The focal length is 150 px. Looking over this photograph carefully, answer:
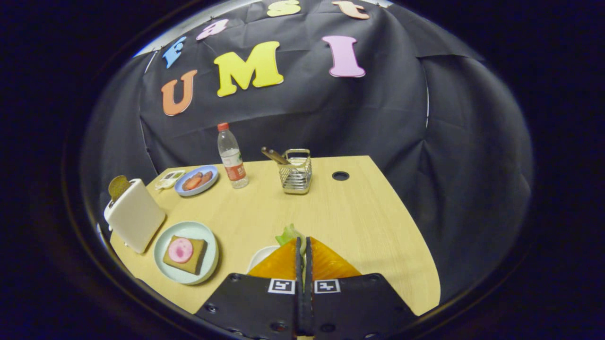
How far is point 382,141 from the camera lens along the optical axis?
68.8 cm

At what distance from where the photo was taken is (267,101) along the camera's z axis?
62.5 centimetres

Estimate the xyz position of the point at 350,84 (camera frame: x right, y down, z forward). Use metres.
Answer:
(0.194, -0.458, 0.555)

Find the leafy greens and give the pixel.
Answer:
(289, 233)

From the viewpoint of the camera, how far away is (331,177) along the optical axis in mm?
480

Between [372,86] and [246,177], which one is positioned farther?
[372,86]

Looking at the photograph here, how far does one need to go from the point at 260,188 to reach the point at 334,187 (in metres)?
0.22

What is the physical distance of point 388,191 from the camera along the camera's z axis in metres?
0.38

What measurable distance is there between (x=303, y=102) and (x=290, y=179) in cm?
44.8

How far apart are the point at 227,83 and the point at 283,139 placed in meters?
0.48

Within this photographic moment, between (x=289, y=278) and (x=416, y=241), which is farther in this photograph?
(x=416, y=241)

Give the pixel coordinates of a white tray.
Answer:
(262, 257)

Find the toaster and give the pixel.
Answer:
(135, 215)

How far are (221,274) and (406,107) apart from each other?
944mm

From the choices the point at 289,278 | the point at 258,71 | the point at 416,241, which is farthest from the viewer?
the point at 258,71

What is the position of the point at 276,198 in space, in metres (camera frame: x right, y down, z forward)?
(-0.084, 0.081, 0.405)

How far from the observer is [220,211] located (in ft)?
1.18

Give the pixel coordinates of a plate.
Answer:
(163, 242)

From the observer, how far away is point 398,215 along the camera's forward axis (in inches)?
11.46

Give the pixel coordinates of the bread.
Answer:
(185,256)

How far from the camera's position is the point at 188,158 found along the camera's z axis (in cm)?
73.8

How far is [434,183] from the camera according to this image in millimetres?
528
